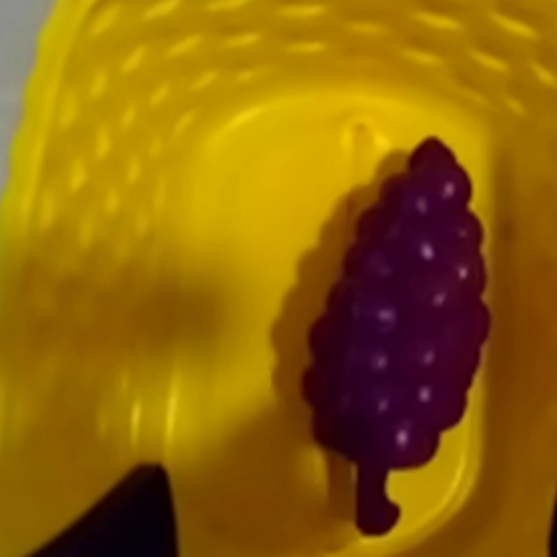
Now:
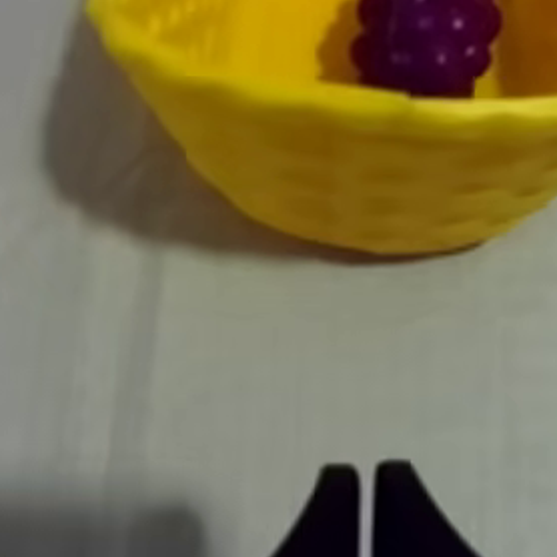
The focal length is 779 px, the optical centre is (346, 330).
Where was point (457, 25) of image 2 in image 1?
[425, 394]
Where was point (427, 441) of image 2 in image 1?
out of view
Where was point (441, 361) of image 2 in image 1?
out of view
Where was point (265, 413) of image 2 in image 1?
out of view
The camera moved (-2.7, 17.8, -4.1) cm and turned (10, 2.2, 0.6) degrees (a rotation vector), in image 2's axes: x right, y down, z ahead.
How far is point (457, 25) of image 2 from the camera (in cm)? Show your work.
In image 1: (425, 394)
Lens distortion: too large to triangulate
Estimated depth ≈ 27.7 cm
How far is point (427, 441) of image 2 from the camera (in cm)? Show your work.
In image 1: out of view, so can't triangulate
Estimated depth ≈ 28.0 cm
